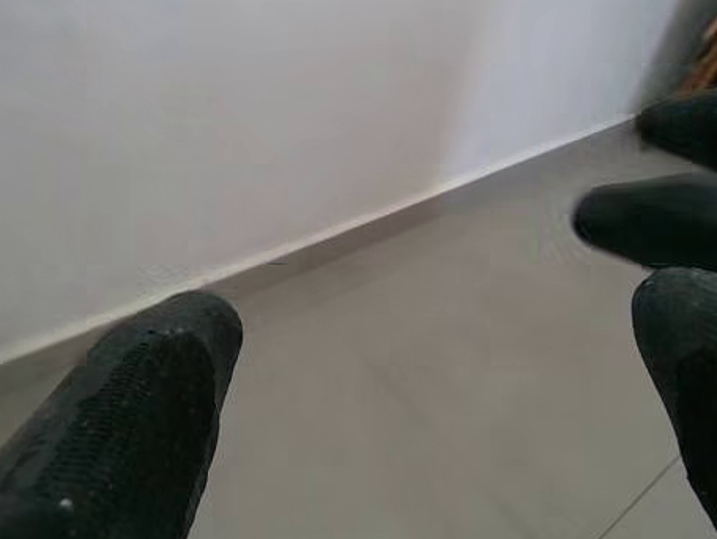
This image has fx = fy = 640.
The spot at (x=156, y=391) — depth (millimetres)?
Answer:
76 millimetres
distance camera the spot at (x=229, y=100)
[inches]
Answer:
30.6 inches
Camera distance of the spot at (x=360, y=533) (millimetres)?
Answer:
826 millimetres
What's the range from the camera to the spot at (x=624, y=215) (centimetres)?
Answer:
17.0 centimetres
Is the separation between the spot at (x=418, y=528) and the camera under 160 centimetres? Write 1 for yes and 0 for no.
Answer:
1
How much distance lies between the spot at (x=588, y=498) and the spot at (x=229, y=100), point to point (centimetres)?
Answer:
70.4 centimetres
